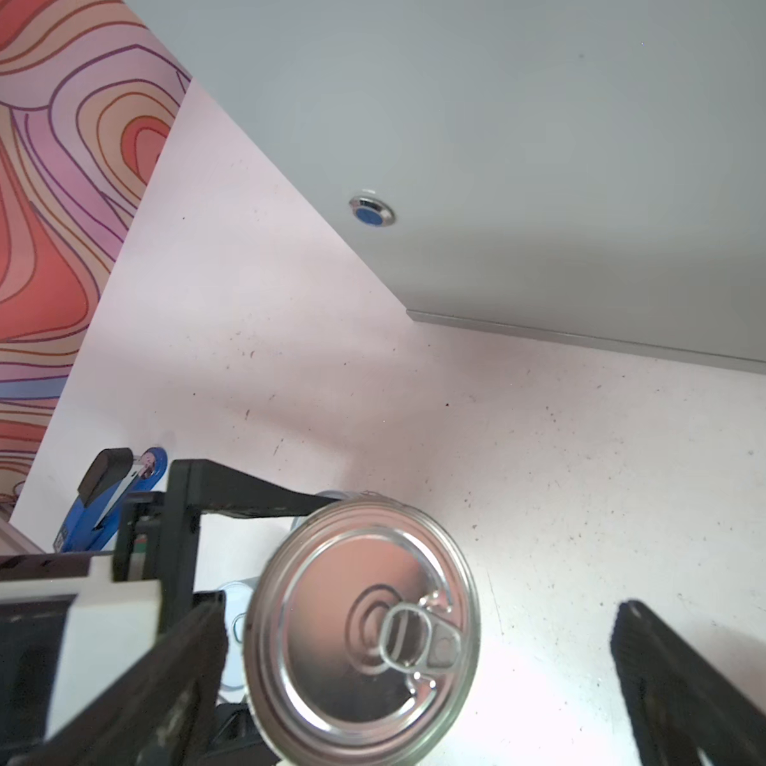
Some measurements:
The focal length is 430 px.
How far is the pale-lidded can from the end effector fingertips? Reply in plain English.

The gap between the jaw tips and the pale-lidded can is about 7.3cm.

